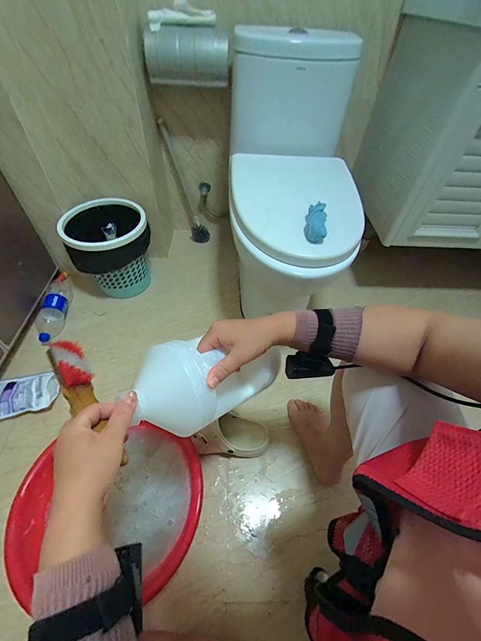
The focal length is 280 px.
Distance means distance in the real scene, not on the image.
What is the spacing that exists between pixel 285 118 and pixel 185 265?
639 mm

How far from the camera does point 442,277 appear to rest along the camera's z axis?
1.094 meters

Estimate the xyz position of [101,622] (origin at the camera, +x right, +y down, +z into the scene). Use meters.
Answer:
(-0.106, 0.229, 0.212)

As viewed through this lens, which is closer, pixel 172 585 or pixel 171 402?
pixel 171 402

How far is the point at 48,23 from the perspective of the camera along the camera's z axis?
66.5 cm

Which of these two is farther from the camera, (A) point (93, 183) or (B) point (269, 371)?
(A) point (93, 183)

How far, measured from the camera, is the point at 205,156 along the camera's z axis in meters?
1.090

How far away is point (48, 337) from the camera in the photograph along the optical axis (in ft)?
2.899

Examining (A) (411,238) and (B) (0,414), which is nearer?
(B) (0,414)

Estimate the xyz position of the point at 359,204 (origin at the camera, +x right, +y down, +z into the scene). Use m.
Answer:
(0.324, -0.316, 0.759)

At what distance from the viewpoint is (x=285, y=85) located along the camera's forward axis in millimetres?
820

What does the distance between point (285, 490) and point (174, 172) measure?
117.0cm

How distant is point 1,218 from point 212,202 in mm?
741

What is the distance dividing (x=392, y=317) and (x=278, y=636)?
0.649 m

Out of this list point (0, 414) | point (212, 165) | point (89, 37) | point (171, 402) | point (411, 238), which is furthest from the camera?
point (212, 165)

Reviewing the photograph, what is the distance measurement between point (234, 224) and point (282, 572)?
2.639ft

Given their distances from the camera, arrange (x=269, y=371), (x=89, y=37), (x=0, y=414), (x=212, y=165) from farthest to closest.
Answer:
(x=212, y=165), (x=0, y=414), (x=89, y=37), (x=269, y=371)

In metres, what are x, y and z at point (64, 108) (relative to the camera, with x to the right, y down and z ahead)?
(-0.503, -0.604, 0.798)

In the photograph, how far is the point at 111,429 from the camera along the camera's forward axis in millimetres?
309

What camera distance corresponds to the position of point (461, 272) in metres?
1.046

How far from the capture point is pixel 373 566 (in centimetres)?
29.8

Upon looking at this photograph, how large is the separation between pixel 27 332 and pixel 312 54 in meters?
1.163

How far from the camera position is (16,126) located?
2.391ft
